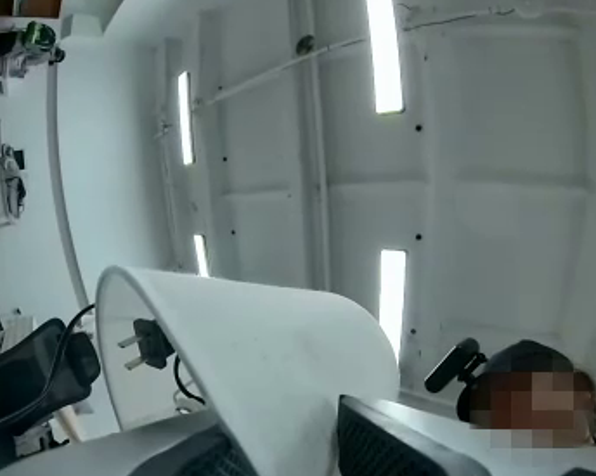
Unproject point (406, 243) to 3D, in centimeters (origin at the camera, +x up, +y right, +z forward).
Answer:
(-3.9, 109.2, 253.4)

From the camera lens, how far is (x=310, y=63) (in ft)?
8.509

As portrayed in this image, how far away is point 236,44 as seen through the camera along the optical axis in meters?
3.254

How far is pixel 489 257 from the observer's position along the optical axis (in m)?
2.087

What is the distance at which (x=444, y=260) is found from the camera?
2.336 m

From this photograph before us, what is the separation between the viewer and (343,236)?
2917mm

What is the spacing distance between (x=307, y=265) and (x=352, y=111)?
1.775m

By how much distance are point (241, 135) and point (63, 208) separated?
2.797m

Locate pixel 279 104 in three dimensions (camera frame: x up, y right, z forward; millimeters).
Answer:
(1616, -220, 3032)

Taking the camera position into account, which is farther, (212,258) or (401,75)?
(212,258)

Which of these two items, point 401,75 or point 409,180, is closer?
point 401,75

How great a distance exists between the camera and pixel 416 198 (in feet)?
7.904

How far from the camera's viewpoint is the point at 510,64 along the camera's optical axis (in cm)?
170.7

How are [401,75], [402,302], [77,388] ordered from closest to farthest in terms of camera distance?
1. [77,388]
2. [401,75]
3. [402,302]

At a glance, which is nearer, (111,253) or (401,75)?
(401,75)

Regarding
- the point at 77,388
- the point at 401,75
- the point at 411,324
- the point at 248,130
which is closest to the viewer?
the point at 77,388

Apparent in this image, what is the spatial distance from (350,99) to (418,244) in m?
1.664

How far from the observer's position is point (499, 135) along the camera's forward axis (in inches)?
74.50

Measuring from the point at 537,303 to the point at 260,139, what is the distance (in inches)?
139.70

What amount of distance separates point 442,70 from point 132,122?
4350 millimetres

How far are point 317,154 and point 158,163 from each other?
293.3cm

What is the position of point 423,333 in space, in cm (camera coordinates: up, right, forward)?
(-100.8, 136.1, 253.6)

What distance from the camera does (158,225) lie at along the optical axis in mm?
4179
